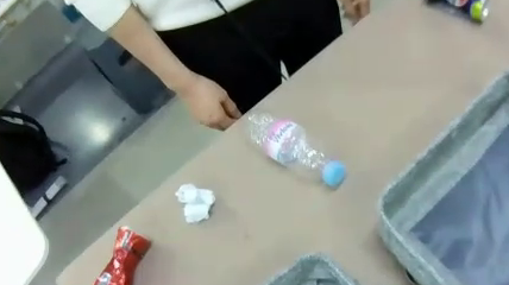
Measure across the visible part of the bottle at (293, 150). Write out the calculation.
Real size ≈ 5.1 cm
Opposite edges: (282, 164), (306, 136)
Apparent size = sqrt((306 - 282)^2 + (164 - 136)^2) = 37 px
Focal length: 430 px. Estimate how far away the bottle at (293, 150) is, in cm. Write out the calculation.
Distance from the camera = focal length * real size / apparent size = 430 * 5.1 / 37 = 59.3 cm
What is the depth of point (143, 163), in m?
1.962
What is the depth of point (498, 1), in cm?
57.5
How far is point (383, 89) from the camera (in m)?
0.604
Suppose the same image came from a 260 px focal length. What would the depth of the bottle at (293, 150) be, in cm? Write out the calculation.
Distance from the camera = focal length * real size / apparent size = 260 * 5.1 / 37 = 35.8 cm
